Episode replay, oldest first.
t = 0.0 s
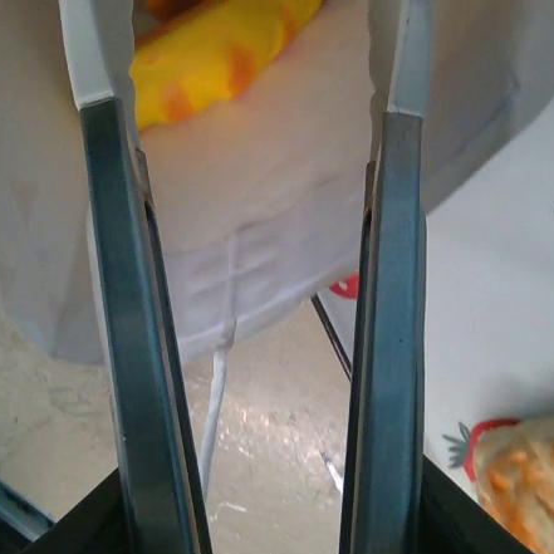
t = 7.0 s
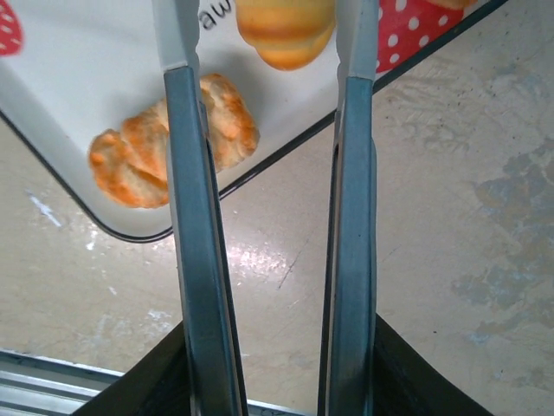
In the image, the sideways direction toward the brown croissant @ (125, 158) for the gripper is left.
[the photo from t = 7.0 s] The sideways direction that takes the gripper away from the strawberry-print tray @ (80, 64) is right.
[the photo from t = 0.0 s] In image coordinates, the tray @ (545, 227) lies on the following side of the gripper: right.
